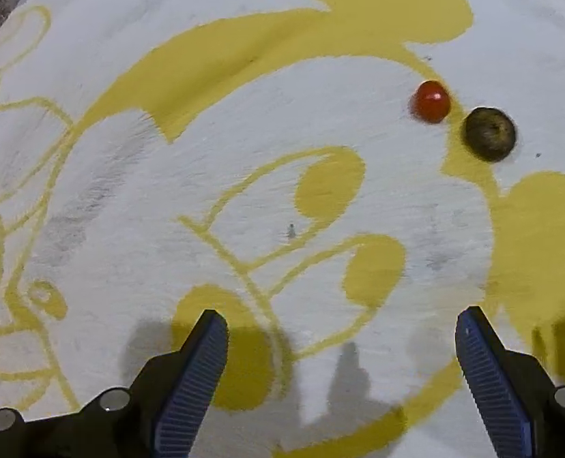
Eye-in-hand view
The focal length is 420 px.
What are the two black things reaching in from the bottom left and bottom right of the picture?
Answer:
Gripper fingers
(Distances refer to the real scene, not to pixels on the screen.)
Distance of the spot at pixel column 282, row 352 relative to the spot at pixel column 492, row 90? Roughly is fine.
Answer:
approx. 10 inches
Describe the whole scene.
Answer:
A white cloth with a yellow leafy pattern fills the view. Near the upper right lie a small shiny red round item and a slightly larger dark round one. Two black gripper fingers reach in from the bottom.
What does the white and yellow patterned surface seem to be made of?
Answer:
Fabric
